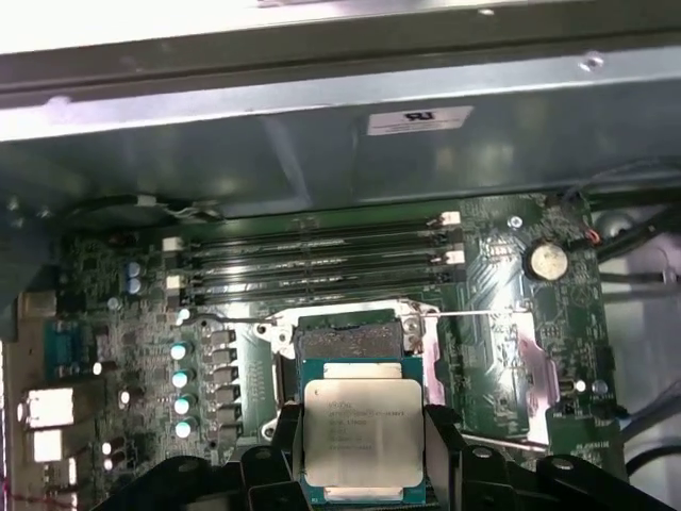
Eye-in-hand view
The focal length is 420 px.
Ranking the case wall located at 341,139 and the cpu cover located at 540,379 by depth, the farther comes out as the cpu cover.
